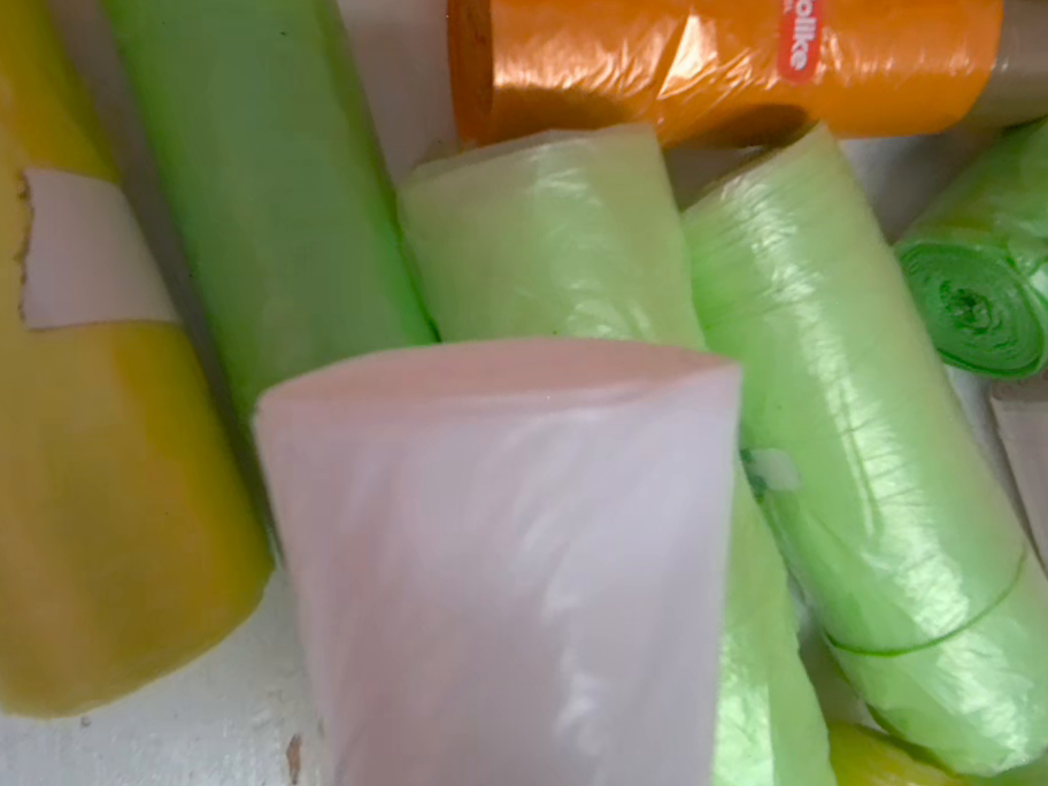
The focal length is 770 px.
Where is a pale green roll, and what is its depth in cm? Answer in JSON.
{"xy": [885, 500], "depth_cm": 15.9}
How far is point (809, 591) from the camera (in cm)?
17.5
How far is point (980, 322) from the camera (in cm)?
19.4
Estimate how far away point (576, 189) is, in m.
0.132
